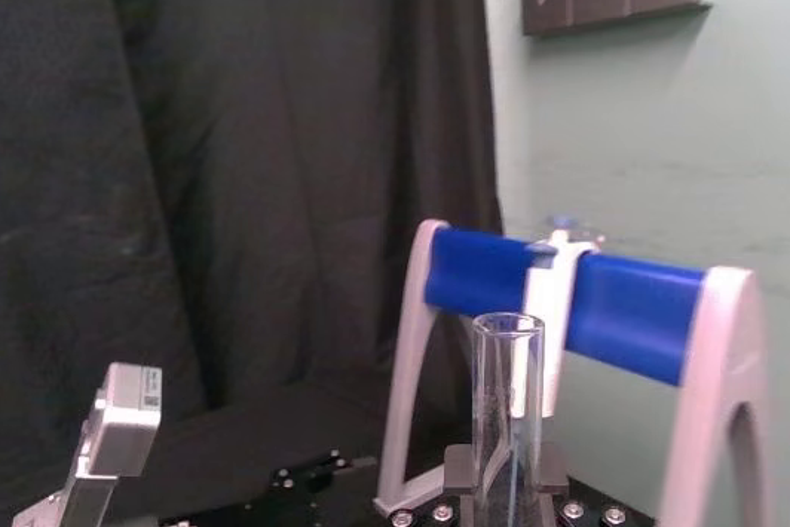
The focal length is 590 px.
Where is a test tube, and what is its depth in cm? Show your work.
Position in the image: (510, 339)
Edges: (472, 447), (540, 449)
Size in pixels = √((540 - 472)² + (449 - 447)²) = 68 px
Actual size ≈ 1.7 cm
Depth = focal length · actual size / size in pixels = 590 · 1.7 / 68 = 14.8 cm
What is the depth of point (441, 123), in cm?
86.3
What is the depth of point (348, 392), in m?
0.81
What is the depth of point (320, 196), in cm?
80.7
